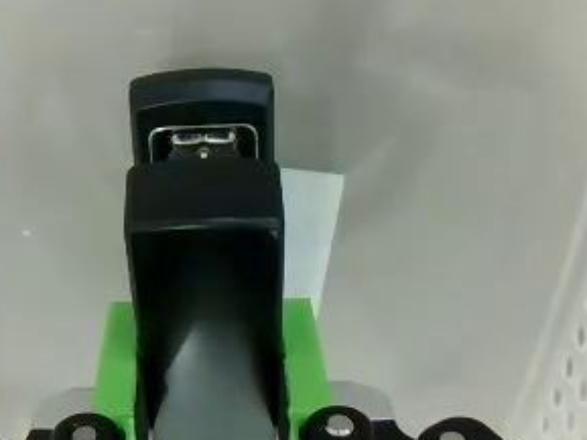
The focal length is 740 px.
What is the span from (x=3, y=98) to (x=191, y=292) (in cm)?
10.0

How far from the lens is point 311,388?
0.122m

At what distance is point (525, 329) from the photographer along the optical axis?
8.93 inches

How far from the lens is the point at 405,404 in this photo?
0.777 ft

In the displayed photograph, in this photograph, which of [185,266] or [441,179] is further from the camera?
[441,179]

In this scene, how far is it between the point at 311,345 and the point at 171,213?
3.7cm

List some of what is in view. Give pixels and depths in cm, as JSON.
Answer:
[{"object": "stapler", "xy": [202, 311], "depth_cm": 12.3}]

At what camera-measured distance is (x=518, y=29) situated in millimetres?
185

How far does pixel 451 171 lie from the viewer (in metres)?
0.202

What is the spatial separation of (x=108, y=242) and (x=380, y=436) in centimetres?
11.8

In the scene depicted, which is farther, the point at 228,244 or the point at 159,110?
the point at 159,110

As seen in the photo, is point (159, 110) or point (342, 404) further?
point (159, 110)

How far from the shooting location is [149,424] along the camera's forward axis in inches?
5.25

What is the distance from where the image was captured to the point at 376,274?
0.215m

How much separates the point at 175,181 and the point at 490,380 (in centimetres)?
15.4

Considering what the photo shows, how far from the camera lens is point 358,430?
4.37 inches

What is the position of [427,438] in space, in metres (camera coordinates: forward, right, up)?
(0.108, 0.021, -0.033)

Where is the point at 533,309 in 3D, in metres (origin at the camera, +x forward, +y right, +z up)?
(0.224, 0.075, -0.029)
